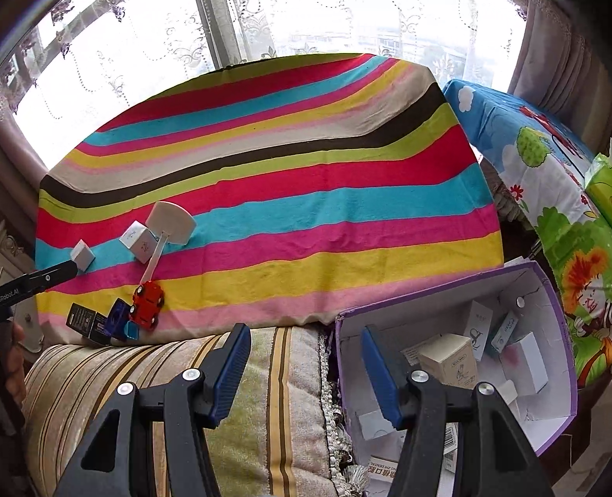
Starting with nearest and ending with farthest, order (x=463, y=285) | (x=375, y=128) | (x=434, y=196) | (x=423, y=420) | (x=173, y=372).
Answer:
(x=423, y=420) < (x=173, y=372) < (x=463, y=285) < (x=434, y=196) < (x=375, y=128)

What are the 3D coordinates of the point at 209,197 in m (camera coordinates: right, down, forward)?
(-0.145, -0.077, 0.336)

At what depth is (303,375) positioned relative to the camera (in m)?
0.164

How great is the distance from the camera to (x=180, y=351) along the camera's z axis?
0.176 metres

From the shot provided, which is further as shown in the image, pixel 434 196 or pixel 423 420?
pixel 434 196

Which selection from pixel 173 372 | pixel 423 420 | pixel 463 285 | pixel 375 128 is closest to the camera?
pixel 423 420

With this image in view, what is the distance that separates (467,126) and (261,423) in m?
0.631

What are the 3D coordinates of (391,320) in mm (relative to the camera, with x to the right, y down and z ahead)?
(95, 79, 248)

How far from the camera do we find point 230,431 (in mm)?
107

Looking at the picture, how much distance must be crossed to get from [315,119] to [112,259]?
0.454 metres

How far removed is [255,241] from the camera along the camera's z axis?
275mm

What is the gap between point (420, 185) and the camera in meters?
0.307

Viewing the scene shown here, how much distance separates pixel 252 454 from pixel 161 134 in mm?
641

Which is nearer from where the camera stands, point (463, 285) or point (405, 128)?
point (463, 285)

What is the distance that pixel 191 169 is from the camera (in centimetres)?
39.6

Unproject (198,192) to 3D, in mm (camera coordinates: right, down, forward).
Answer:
(-170, -91, 349)

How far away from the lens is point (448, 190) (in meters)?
0.293

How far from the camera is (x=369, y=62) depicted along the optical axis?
416 mm

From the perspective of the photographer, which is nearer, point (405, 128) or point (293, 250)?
point (293, 250)

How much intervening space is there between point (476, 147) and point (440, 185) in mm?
255

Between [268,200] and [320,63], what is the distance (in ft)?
1.440

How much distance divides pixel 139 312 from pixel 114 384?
0.304ft

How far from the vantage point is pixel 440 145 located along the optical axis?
299 mm
